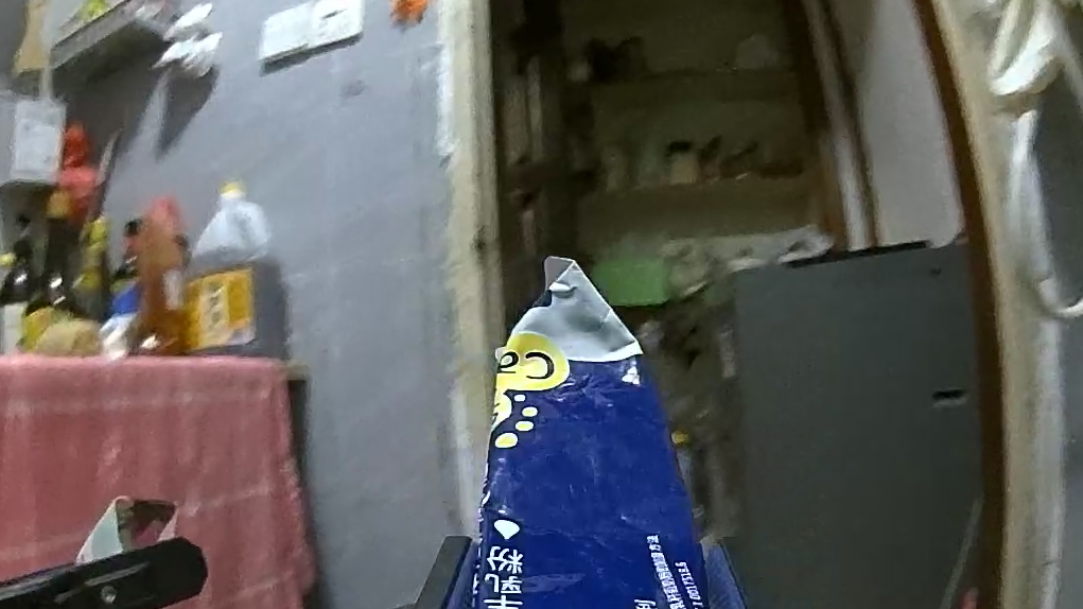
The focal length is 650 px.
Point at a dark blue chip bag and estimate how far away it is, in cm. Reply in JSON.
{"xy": [589, 579], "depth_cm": 11.4}
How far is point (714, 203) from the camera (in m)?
1.997
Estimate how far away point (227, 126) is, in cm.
81.9
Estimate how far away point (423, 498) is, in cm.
79.1
